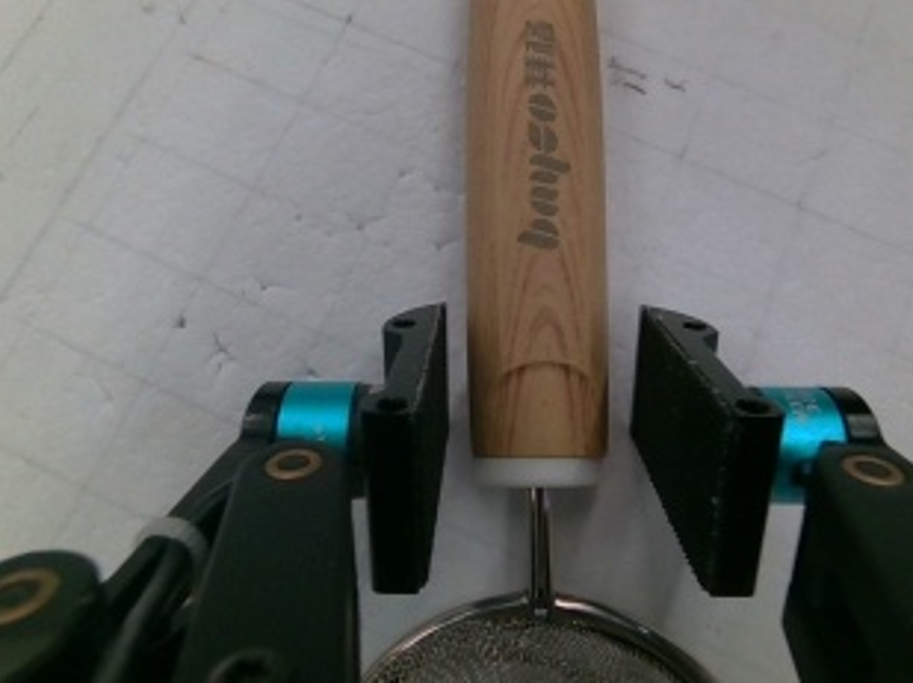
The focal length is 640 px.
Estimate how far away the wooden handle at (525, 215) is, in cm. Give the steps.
Physical size ~ 2.1 cm
Edges: (468, 215), (601, 215)
Size in pixels = 601 - 468 = 133 px
Distance = focal length * physical size / size in pixels = 640 * 2.1 / 133 = 10.1 cm
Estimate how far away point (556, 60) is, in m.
0.10
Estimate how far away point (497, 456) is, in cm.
9.5
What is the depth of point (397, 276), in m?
0.12
